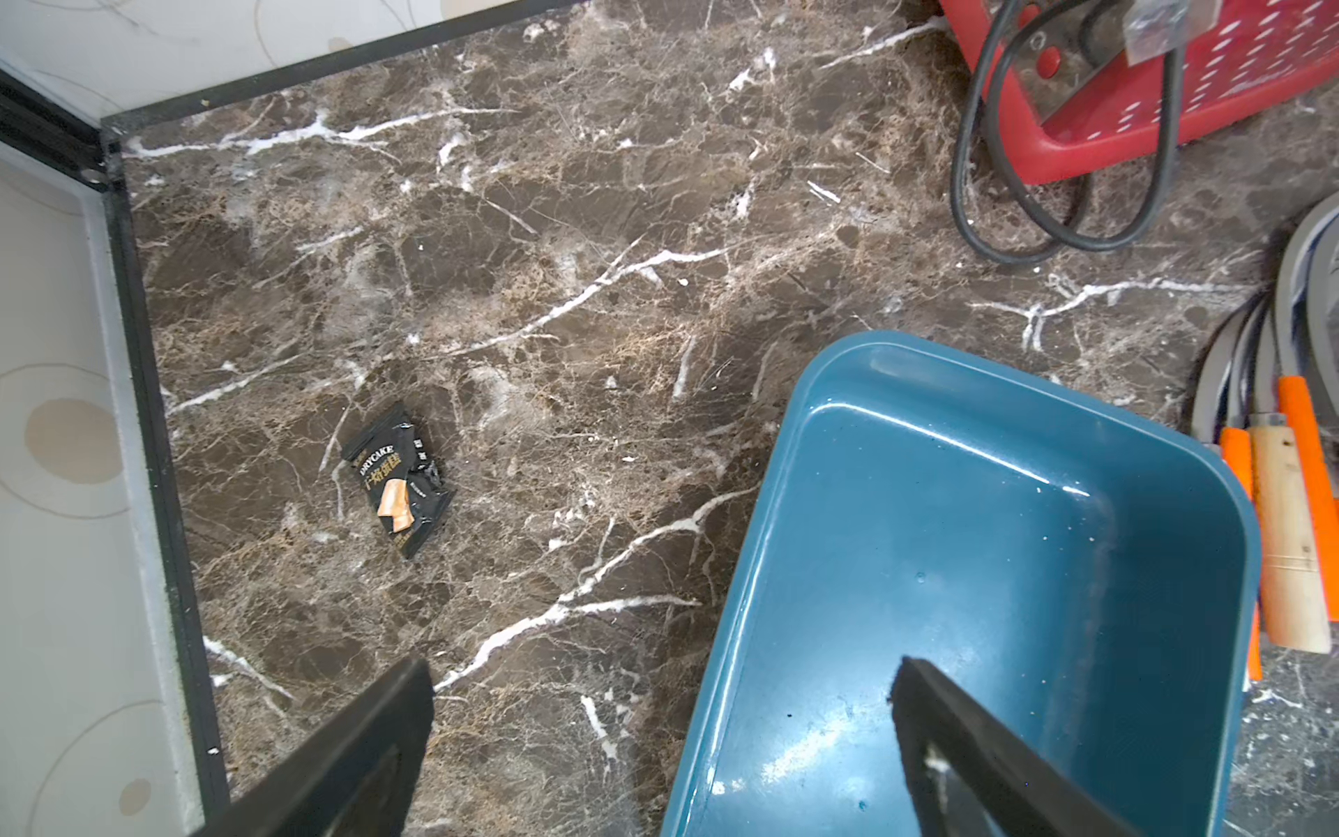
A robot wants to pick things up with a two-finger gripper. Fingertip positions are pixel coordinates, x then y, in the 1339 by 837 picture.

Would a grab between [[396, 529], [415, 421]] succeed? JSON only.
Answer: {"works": false, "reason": "too_narrow"}

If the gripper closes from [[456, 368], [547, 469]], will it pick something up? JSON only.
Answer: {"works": false, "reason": "misses"}

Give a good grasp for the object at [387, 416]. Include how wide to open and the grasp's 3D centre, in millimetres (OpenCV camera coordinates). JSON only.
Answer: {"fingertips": [[364, 510], [447, 439]], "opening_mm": 66, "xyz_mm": [-166, 34, 301]}

